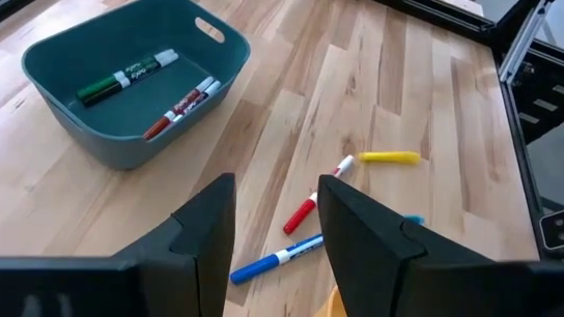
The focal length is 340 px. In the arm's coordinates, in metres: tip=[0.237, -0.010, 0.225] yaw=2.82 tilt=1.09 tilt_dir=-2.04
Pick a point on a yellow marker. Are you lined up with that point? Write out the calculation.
Yellow marker: pixel (396, 156)
Where the gripper would land if it went straight down: below the picture
Error right in the picture ≈ 0.233 m
Error up in the picture ≈ 0.203 m
Picture right, in the arm's axes = (cos(yaw), sin(yaw)) = (cos(2.82), sin(2.82)) = (-0.949, 0.316)
Picture up, in the arm's axes = (-sin(yaw), cos(yaw)) = (-0.316, -0.949)
Move = error right * picture right + error up * picture up = 0.233 * (-0.949, 0.316) + 0.203 * (-0.316, -0.949) = (-0.285, -0.119) m
New position = tip + move = (0.237, -0.010) + (-0.285, -0.119) = (-0.048, -0.129) m
Distance to move = sqrt((-0.285)^2 + (-0.119)^2) = 0.309 m
Lined up (within 0.02 m)? 0.309 >= 0.02, so no
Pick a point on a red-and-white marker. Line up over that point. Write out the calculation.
Red-and-white marker: pixel (308, 204)
Where the gripper would land if it went straight down: below the picture
Error right in the picture ≈ 0.106 m
Error up in the picture ≈ 0.122 m
Picture right, in the arm's axes = (cos(yaw), sin(yaw)) = (cos(2.82), sin(2.82)) = (-0.949, 0.316)
Picture up, in the arm's axes = (-sin(yaw), cos(yaw)) = (-0.316, -0.949)
Move = error right * picture right + error up * picture up = 0.106 * (-0.949, 0.316) + 0.122 * (-0.316, -0.949) = (-0.139, -0.082) m
New position = tip + move = (0.237, -0.010) + (-0.139, -0.082) = (0.098, -0.092) m
Distance to move = sqrt((-0.139)^2 + (-0.082)^2) = 0.161 m
Lined up to begin with (within 0.02 m)? 0.161 >= 0.02, so no
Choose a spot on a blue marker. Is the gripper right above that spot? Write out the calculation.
Blue marker: pixel (276, 259)
Where the gripper would land if it went straight down: below the picture
Error right in the picture ≈ 0.068 m
Error up in the picture ≈ 0.061 m
Picture right, in the arm's axes = (cos(yaw), sin(yaw)) = (cos(2.82), sin(2.82)) = (-0.949, 0.316)
Picture up, in the arm's axes = (-sin(yaw), cos(yaw)) = (-0.316, -0.949)
Move = error right * picture right + error up * picture up = 0.068 * (-0.949, 0.316) + 0.061 * (-0.316, -0.949) = (-0.084, -0.036) m
New position = tip + move = (0.237, -0.010) + (-0.084, -0.036) = (0.153, -0.046) m
Distance to move = sqrt((-0.084)^2 + (-0.036)^2) = 0.091 m
Lined up (within 0.02 m)? 0.091 >= 0.02, so no
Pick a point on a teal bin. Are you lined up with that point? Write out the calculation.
Teal bin: pixel (149, 26)
Where the gripper would land if it went straight down: below the picture
Error right in the picture ≈ -0.099 m
Error up in the picture ≈ 0.319 m
Picture right, in the arm's axes = (cos(yaw), sin(yaw)) = (cos(2.82), sin(2.82)) = (-0.949, 0.316)
Picture up, in the arm's axes = (-sin(yaw), cos(yaw)) = (-0.316, -0.949)
Move = error right * picture right + error up * picture up = -0.099 * (-0.949, 0.316) + 0.319 * (-0.316, -0.949) = (-0.007, -0.334) m
New position = tip + move = (0.237, -0.010) + (-0.007, -0.334) = (0.230, -0.344) m
Distance to move = sqrt((-0.007)^2 + (-0.334)^2) = 0.334 m
Lined up (within 0.02 m)? 0.334 >= 0.02, so no
